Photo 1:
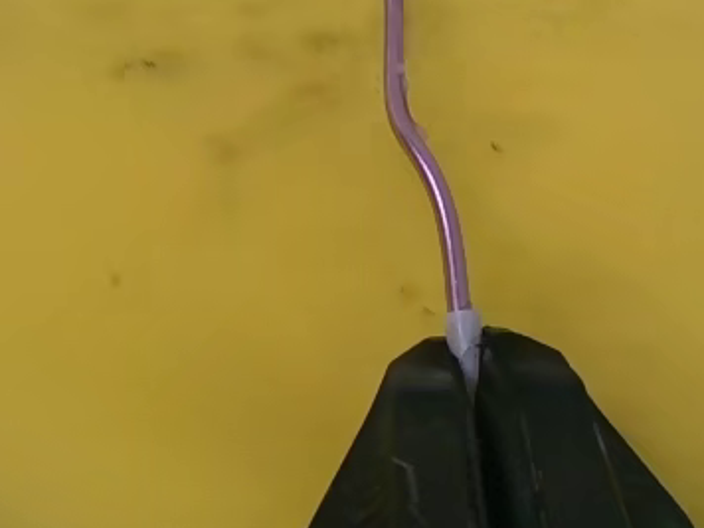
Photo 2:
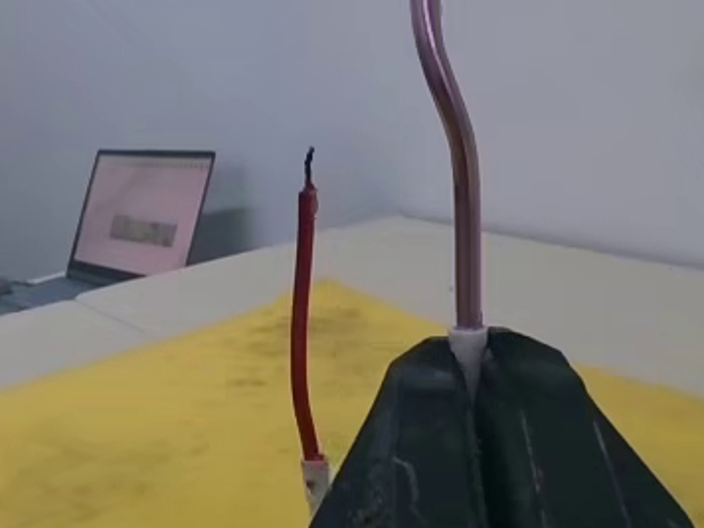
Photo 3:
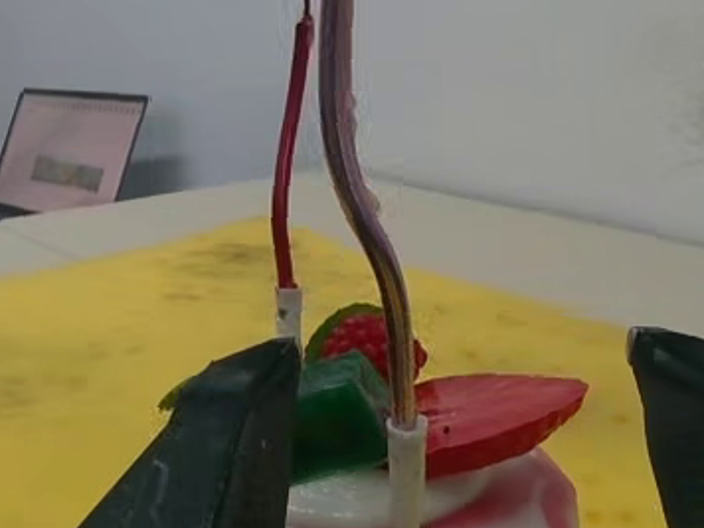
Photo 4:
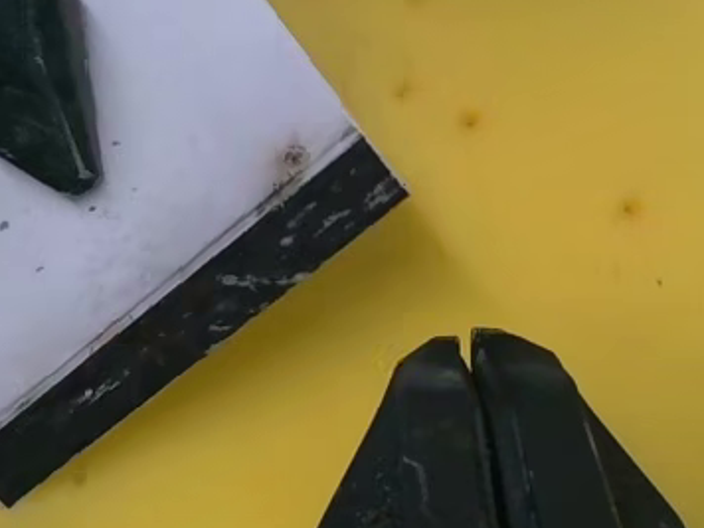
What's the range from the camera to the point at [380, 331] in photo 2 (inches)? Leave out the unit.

19.3

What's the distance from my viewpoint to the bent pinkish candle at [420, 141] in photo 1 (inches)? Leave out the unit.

4.9

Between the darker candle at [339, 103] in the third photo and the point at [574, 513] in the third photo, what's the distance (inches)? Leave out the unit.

3.5

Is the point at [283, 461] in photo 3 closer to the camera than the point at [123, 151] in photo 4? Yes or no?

yes

